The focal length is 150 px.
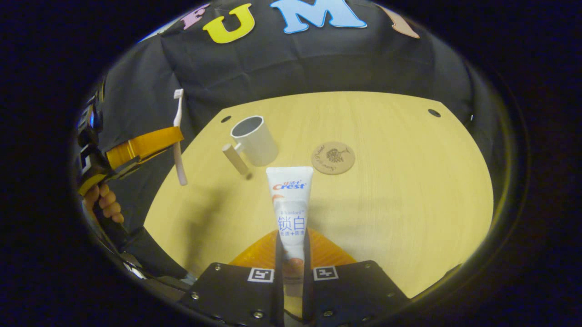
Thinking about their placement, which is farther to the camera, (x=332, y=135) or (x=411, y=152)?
(x=332, y=135)

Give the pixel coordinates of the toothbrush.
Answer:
(179, 163)

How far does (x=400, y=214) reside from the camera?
186 mm

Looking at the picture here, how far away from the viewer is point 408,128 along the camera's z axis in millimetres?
286

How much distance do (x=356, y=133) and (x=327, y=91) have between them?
1.279ft

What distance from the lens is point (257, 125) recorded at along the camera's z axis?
0.309 metres

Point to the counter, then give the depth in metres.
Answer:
(386, 190), 0.219 metres

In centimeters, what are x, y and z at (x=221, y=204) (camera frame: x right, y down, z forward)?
(-14.1, 6.4, 29.4)

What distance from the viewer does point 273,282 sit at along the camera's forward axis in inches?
2.39

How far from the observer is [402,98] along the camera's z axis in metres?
0.375

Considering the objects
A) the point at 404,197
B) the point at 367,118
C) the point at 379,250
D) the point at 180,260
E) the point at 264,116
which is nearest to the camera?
the point at 379,250

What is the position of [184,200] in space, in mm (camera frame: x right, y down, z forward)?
(-281, 69, 332)

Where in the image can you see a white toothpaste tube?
(291,204)

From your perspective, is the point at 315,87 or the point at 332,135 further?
the point at 315,87

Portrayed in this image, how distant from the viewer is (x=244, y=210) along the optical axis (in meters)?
0.270

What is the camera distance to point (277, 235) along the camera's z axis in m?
0.135

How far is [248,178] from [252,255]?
24.1cm

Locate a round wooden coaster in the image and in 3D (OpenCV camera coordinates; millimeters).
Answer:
[333,157], at (93, -48, 295)

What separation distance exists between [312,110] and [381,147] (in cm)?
27.9

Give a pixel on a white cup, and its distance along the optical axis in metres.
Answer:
(254, 140), 0.267 metres

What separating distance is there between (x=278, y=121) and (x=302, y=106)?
0.124 meters

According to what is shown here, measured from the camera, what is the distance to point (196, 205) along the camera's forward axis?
12.13 inches
